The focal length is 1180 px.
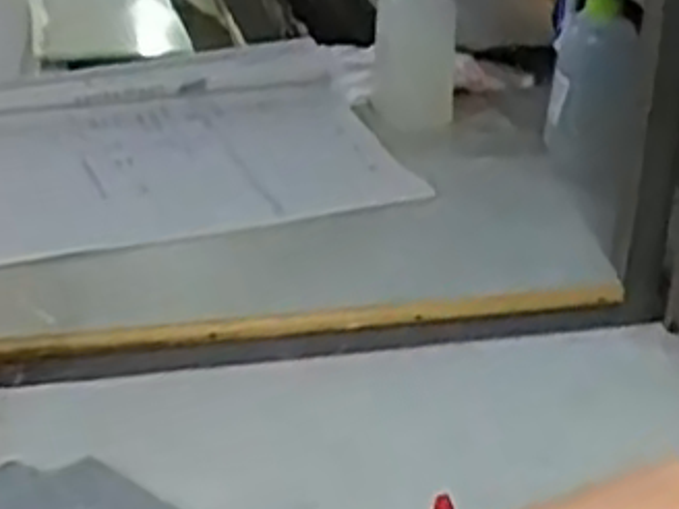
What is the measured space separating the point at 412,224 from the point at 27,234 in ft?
1.068

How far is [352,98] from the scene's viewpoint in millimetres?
960

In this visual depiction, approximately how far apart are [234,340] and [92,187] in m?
0.261

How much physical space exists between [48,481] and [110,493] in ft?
0.089

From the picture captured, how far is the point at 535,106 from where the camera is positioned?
0.964 metres

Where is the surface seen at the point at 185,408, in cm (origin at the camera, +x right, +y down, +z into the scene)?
(-7.4, 7.5, 58.9)

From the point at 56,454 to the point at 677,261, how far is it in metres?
0.349

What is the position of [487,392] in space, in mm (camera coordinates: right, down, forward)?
(77, 72, 613)

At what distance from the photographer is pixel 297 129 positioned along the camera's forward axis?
2.985ft

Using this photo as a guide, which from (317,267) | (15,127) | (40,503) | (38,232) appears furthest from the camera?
(38,232)

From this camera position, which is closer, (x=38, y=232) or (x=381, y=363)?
(x=381, y=363)

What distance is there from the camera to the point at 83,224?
0.893 m

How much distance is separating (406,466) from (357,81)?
445 millimetres

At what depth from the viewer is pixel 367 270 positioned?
0.751 meters

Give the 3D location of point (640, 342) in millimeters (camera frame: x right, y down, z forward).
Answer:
(167, 49, 645)

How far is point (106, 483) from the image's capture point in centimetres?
52.1

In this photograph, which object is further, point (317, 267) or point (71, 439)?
point (317, 267)

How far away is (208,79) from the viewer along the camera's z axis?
35.13 inches

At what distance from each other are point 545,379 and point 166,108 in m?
0.408

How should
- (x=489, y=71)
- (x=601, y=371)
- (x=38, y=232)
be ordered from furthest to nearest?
(x=489, y=71) → (x=38, y=232) → (x=601, y=371)

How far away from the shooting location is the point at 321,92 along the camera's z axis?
37.23 inches

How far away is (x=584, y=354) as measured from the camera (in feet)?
2.072

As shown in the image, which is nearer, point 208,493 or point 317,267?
point 208,493
